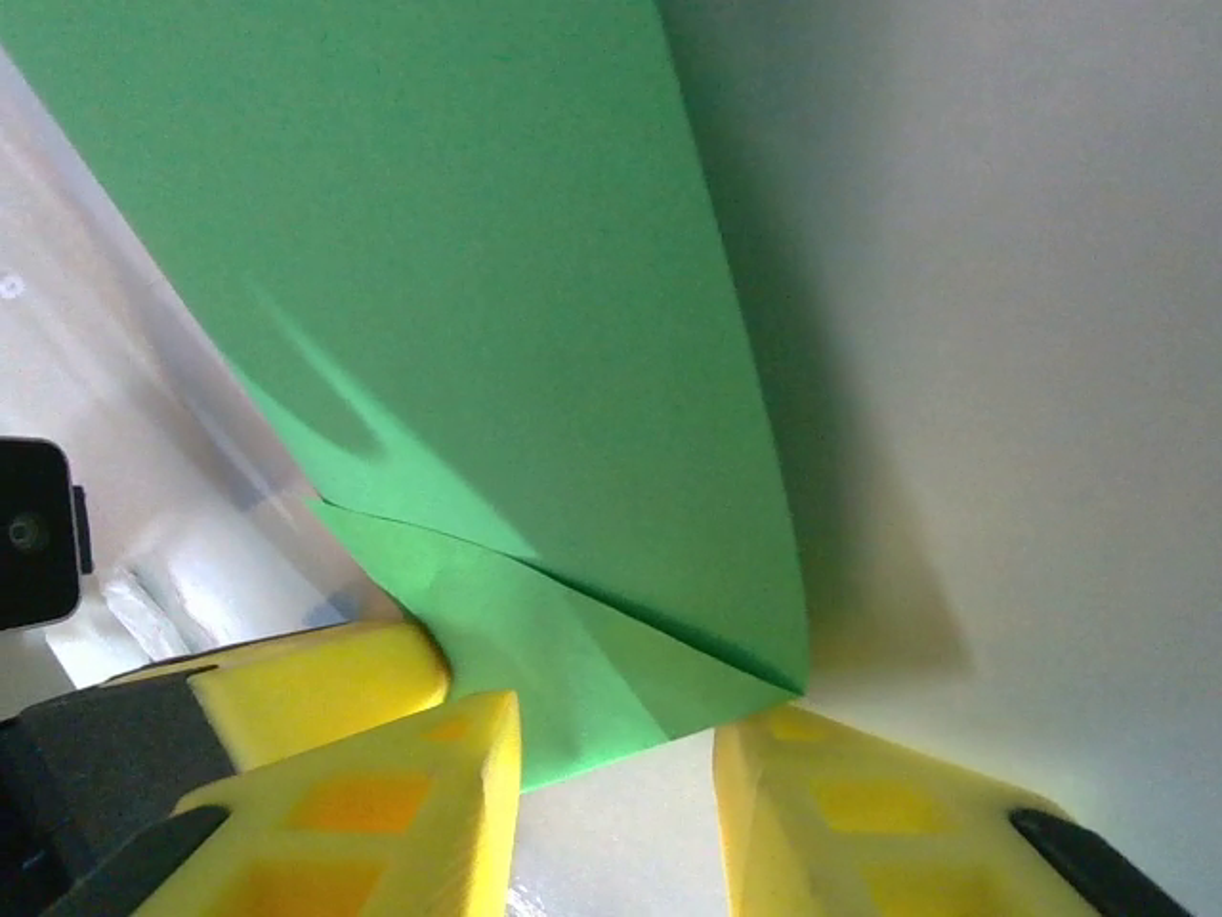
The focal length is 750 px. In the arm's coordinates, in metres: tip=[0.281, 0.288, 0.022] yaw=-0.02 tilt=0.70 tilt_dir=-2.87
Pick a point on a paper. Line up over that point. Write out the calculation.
Paper: pixel (476, 287)
Spot straight below the gripper: (662, 678)
Error right in the image ~ -0.031 m
Error up in the image ~ 0.046 m
Image right, in the arm's axes = (cos(yaw), sin(yaw)) = (cos(-0.02), sin(-0.02)) = (1.000, -0.020)
Image up, in the arm's axes = (-sin(yaw), cos(yaw)) = (0.020, 1.000)
Move = error right * image right + error up * image up = -0.031 * (1.000, -0.020) + 0.046 * (0.020, 1.000) = (-0.030, 0.047) m
Goal = tip + move = (0.281, 0.288) + (-0.030, 0.047) = (0.251, 0.335) m
Distance to move = sqrt((-0.030)**2 + 0.047**2) = 0.056 m
Already lined up (within 0.02 m)? 0.056 >= 0.02, so no
